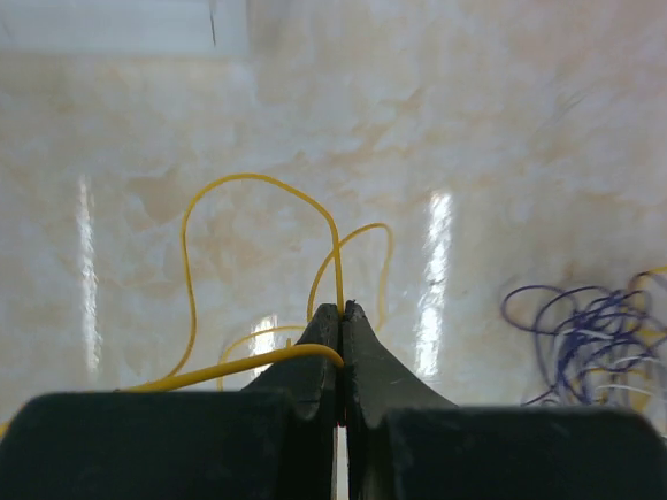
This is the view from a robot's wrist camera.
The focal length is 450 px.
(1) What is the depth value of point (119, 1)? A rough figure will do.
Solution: ~205mm
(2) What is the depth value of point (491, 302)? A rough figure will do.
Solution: ~293mm
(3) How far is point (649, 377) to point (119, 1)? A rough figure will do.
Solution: ~403mm
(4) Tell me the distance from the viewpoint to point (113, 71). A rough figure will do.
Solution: ~243mm
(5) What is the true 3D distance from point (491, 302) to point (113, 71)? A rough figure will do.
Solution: ~263mm
